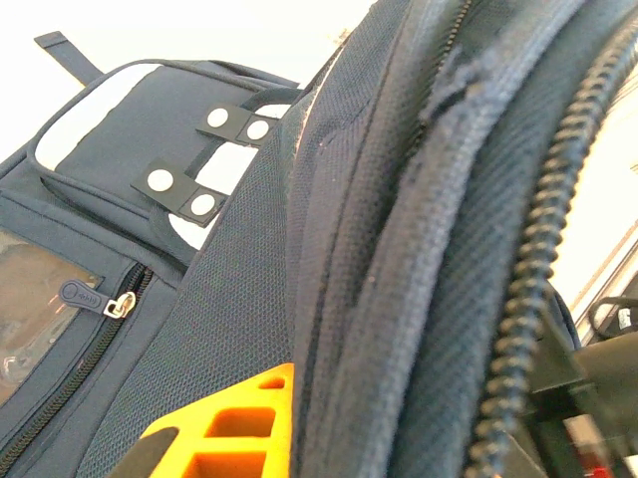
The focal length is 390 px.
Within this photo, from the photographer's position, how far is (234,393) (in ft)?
0.250

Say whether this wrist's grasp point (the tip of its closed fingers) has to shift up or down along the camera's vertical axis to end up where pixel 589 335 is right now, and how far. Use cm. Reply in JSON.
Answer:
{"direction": "down", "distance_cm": 6.9}

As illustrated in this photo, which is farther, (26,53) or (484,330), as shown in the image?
(26,53)

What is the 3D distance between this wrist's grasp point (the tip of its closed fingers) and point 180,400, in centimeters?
6.1

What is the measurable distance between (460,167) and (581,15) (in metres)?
0.026

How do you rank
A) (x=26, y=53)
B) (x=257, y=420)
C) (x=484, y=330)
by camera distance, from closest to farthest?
(x=484, y=330)
(x=257, y=420)
(x=26, y=53)

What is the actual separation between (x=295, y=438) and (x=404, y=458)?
2.0cm

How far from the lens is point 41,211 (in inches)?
10.58

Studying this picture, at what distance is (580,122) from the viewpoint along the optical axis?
0.048 m

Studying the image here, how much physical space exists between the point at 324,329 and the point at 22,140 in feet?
1.202

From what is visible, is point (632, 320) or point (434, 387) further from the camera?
point (632, 320)

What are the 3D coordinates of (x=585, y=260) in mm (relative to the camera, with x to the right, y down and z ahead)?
(325, 26, 465)

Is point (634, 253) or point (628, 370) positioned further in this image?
point (634, 253)

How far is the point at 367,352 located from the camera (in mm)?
50

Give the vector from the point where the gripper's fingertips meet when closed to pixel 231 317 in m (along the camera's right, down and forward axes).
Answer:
(-0.031, -0.007, 0.044)

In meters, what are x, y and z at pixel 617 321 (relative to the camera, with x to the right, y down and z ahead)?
(0.319, 0.087, 0.408)

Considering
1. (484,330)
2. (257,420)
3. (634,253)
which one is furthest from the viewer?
(634,253)

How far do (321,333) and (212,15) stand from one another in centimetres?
48.5

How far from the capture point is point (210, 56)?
0.418m

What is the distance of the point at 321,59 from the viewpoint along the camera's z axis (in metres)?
0.470

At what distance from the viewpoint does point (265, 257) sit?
0.472 ft

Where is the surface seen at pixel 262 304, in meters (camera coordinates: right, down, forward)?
(-0.018, 0.022, 0.135)

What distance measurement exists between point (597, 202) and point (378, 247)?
1.943 feet

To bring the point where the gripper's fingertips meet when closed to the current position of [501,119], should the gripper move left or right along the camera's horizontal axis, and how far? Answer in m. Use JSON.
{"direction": "right", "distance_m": 0.023}

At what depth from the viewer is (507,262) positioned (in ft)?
0.156

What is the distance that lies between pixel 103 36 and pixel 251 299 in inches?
15.08

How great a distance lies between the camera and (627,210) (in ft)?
1.735
